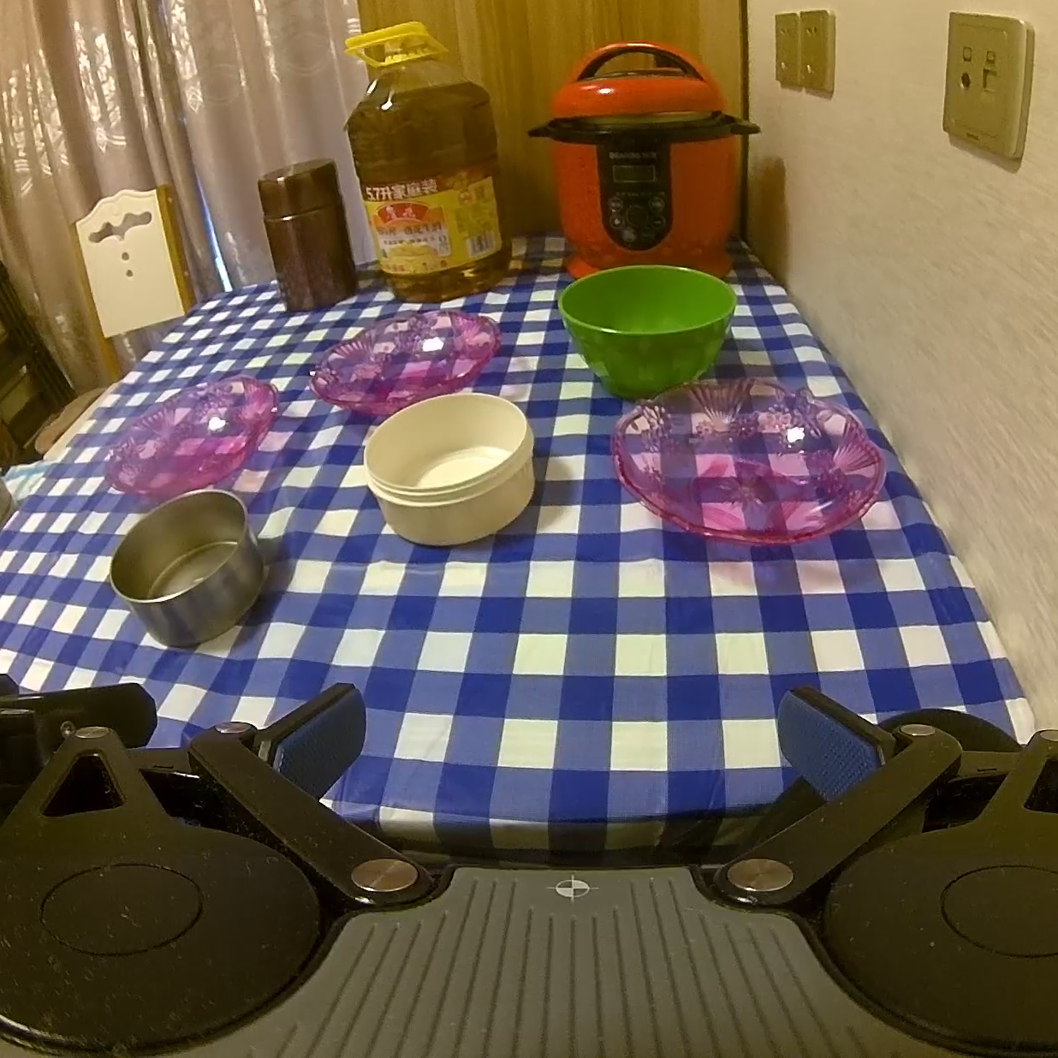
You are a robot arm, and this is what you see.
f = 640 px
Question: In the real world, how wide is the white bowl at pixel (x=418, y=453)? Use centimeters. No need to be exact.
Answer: Probably around 11 cm.

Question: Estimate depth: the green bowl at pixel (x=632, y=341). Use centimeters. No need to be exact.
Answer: Somewhere near 46 cm.

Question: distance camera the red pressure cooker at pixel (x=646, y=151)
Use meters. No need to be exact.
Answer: That's 0.56 m.

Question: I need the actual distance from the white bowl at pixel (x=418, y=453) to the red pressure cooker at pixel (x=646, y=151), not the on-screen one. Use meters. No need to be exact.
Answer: ~0.39 m

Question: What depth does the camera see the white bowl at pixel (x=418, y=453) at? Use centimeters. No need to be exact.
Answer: It's 47 cm away.

